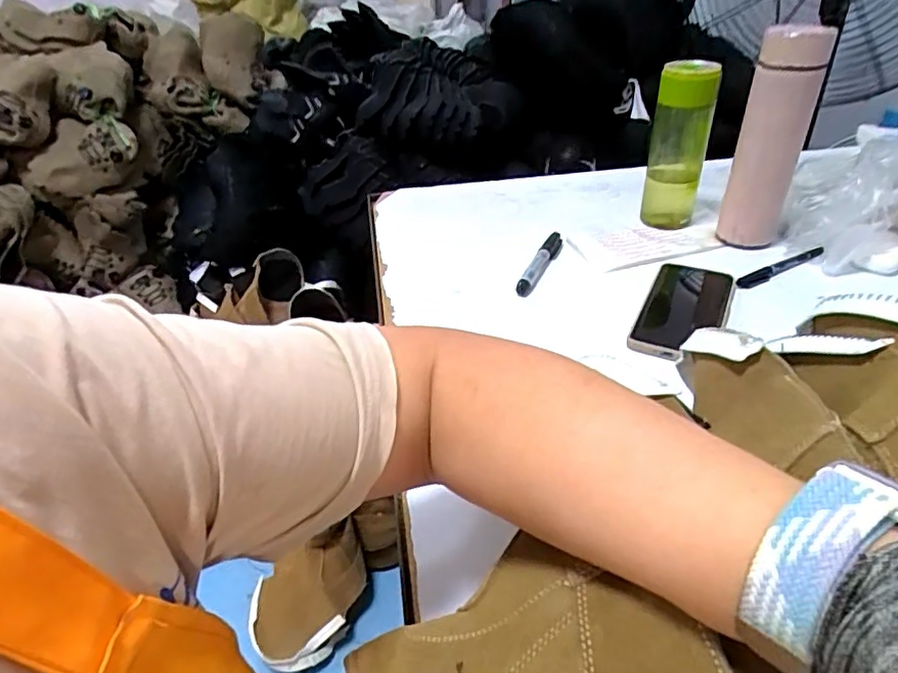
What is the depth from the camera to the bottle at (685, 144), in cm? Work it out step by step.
Edge pixels: (694, 59), (665, 229)
True size across the view ≈ 22.0 cm
Apparent size = √((694 - 665)² + (229 - 59)²) = 172 px
Focal length ≈ 590 px
Distance from the camera = focal length · true size / apparent size = 590 · 22.0 / 172 = 75.5 cm
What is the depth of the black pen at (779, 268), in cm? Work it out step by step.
Edge pixels: (736, 286), (823, 249)
True size across the view ≈ 10.7 cm
Apparent size = √((823 - 736)² + (286 - 249)²) = 95 px
Distance from the camera = focal length · true size / apparent size = 590 · 10.7 / 95 = 66.5 cm
